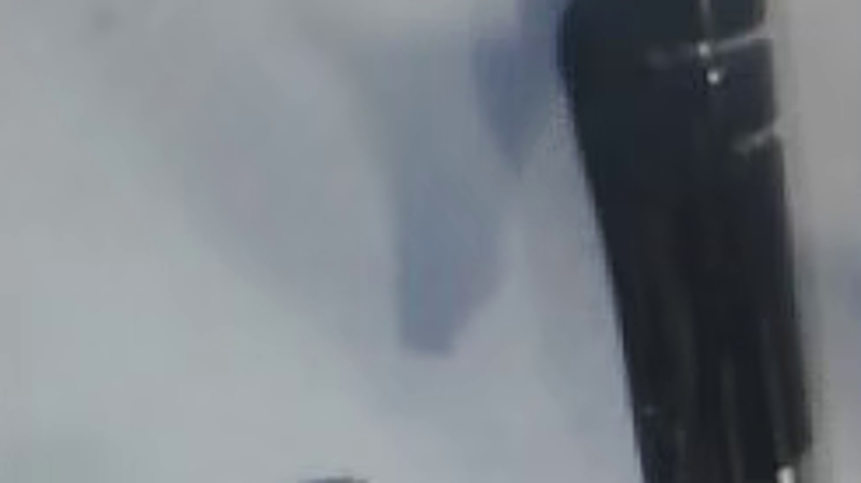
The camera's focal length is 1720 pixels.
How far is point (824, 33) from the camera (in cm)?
13.3
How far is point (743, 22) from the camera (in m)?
0.126
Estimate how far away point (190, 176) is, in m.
0.139
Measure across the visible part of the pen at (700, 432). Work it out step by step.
True size: about 1.4 cm
Endpoints: (638, 440), (808, 419)
Size in the image = sqrt((808 - 638)^2 + (440 - 419)^2) = 171 px
